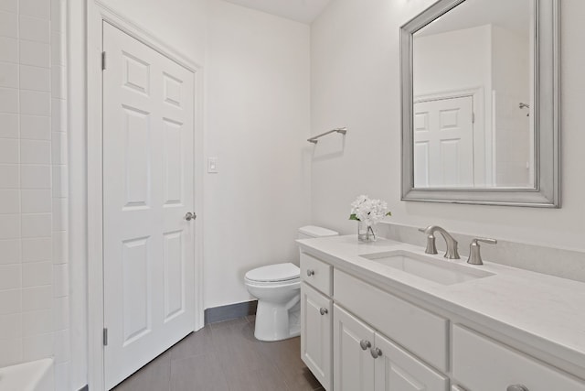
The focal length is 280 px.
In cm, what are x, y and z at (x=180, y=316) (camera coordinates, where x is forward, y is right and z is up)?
(200, -80, -86)

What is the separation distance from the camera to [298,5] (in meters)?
2.36

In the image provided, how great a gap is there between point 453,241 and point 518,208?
10.1 inches

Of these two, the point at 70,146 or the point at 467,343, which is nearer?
the point at 467,343

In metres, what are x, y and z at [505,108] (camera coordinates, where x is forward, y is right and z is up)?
(1.10, 0.83, 0.34)

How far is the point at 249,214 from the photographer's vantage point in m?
2.42

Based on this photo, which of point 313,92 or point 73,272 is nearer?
point 73,272

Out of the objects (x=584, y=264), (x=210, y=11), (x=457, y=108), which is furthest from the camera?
(x=210, y=11)

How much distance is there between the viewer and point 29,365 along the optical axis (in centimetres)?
122

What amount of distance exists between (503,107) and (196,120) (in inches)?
74.3

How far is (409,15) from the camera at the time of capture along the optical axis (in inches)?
60.0

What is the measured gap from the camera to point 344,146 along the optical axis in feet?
6.99

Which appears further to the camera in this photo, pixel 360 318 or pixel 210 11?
pixel 210 11

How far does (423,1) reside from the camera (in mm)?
1435

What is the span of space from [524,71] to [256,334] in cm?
210

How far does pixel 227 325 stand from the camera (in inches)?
87.9

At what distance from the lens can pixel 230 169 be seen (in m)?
2.34

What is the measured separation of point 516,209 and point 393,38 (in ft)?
3.79

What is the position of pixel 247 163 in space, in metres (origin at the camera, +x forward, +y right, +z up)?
(2.41, -0.39, 0.28)

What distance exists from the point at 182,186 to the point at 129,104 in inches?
24.6

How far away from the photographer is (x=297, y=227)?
8.52 feet

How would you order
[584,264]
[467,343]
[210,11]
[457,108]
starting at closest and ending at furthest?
[467,343], [584,264], [457,108], [210,11]

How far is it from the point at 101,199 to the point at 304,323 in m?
1.29
